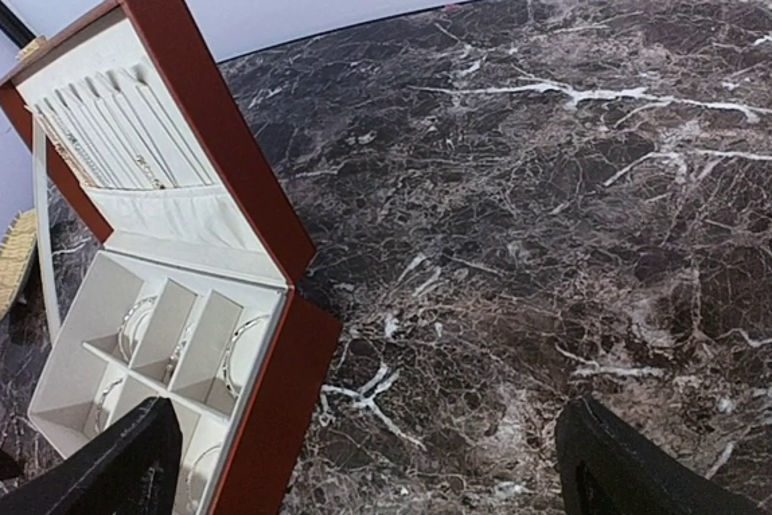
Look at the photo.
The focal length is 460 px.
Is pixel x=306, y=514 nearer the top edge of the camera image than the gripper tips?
No
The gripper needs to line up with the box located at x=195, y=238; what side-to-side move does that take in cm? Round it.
11 centimeters to the left
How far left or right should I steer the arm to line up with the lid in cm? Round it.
13 centimeters to the left
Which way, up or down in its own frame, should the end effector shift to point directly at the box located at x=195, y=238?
Down
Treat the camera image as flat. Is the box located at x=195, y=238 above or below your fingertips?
Above
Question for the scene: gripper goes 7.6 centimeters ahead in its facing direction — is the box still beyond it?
Yes
